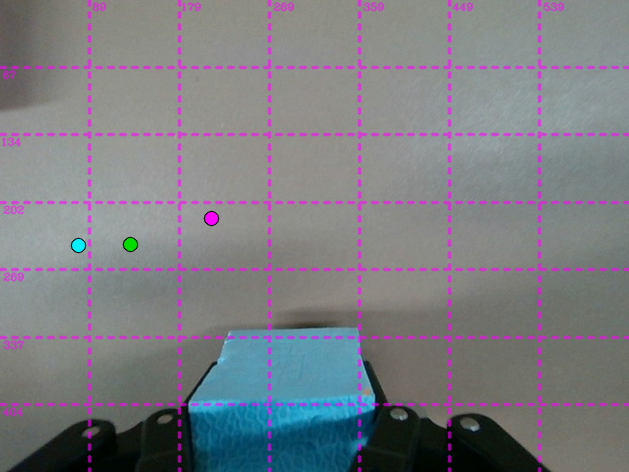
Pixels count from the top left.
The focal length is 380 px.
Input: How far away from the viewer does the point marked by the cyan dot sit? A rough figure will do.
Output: 8 inches
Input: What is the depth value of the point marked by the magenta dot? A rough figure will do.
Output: 8 inches
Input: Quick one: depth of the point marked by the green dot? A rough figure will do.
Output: 8 inches
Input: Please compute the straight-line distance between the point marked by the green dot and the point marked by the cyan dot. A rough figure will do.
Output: 1 inch
